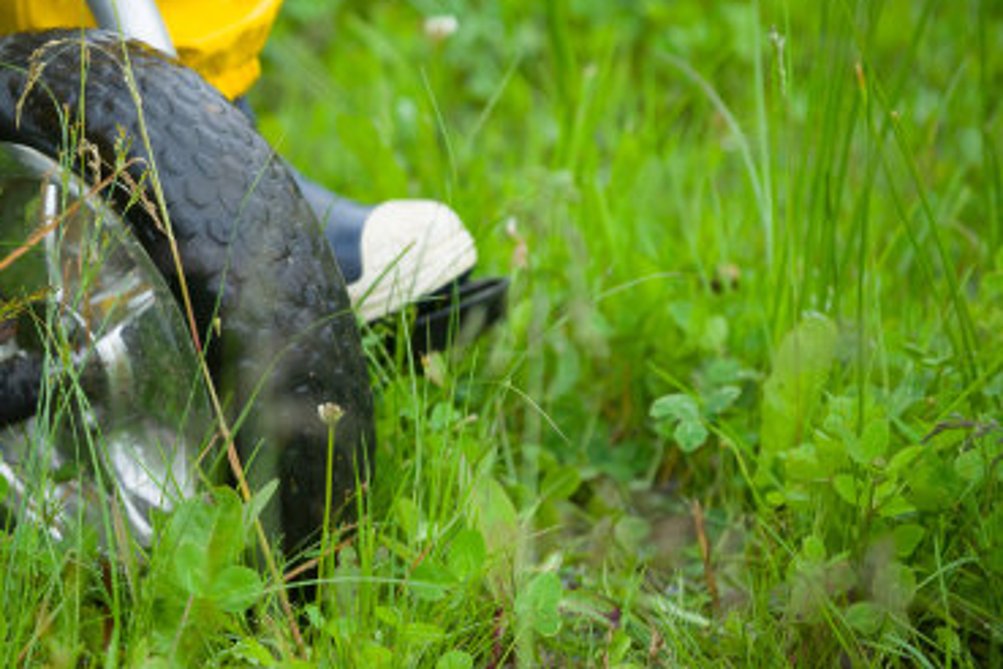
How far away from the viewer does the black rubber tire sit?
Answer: It's roughly 833 millimetres from the lens.
